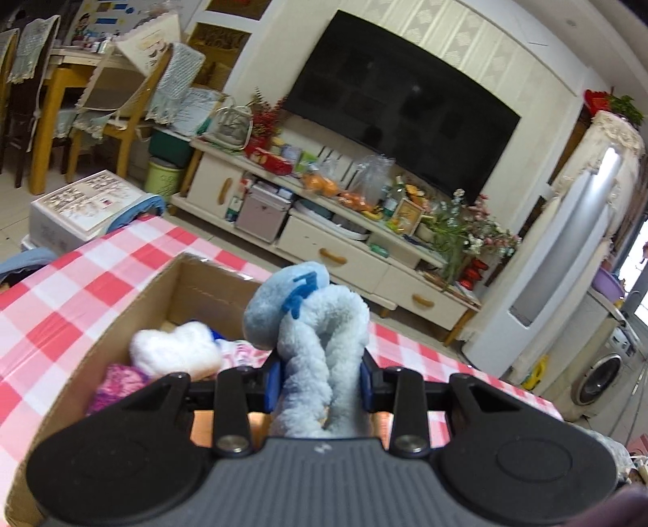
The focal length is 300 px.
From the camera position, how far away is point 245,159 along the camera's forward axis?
127.1 centimetres

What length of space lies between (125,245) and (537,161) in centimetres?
198.3

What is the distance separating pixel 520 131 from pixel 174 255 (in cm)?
183.3

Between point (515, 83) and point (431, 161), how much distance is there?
0.788m

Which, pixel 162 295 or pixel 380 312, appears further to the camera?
pixel 380 312

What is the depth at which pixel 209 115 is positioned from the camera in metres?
1.334

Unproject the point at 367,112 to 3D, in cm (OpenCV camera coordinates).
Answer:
(22.2, -86.3, 134.0)

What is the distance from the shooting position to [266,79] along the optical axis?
1.321 metres

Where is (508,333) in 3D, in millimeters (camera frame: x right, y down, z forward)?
(1007, 265, 1423)

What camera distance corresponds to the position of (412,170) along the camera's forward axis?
57.31 inches

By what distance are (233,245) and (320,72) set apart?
0.978 meters

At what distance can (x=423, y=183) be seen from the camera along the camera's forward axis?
1.526m

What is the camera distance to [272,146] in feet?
4.558

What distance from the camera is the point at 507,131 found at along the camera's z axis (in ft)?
4.262

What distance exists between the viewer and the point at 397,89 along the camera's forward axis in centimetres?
127.4

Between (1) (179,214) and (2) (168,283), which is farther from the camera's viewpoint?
(1) (179,214)

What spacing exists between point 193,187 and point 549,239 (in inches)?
71.31

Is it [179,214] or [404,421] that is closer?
[404,421]

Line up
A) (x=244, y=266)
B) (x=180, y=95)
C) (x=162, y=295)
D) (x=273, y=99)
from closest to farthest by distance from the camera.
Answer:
(x=162, y=295) < (x=244, y=266) < (x=180, y=95) < (x=273, y=99)

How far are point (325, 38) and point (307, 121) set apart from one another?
1.584ft

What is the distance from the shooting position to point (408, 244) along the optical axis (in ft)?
4.610

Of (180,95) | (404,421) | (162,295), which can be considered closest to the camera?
(404,421)

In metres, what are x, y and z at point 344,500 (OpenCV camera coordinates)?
(0.004, 0.041, 0.048)
